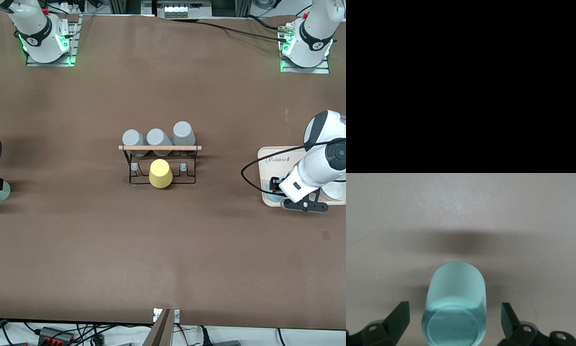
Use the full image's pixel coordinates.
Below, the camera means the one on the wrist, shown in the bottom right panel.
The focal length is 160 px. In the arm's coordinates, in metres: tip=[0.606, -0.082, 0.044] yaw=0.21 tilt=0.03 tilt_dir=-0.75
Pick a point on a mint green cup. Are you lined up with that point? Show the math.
Mint green cup: at (454, 307)
Spot straight below the gripper: (457, 306)
Gap right in the picture ≈ 0.000 m
Gap up in the picture ≈ 0.018 m
Picture right, in the arm's axes = (cos(yaw), sin(yaw)) = (cos(0.21), sin(0.21)) = (0.978, 0.208)
Picture up, in the arm's axes = (-sin(yaw), cos(yaw)) = (-0.208, 0.978)
Move = gap right × picture right + gap up × picture up = 0.000 × (0.978, 0.208) + 0.018 × (-0.208, 0.978) = (-0.004, 0.018) m
Goal = tip + move = (0.606, -0.082) + (-0.004, 0.018) = (0.602, -0.064) m
Distance to move = √((-0.004)² + 0.018²) = 0.018 m
Lined up (within 0.02 m)? 0.018 < 0.02, so yes
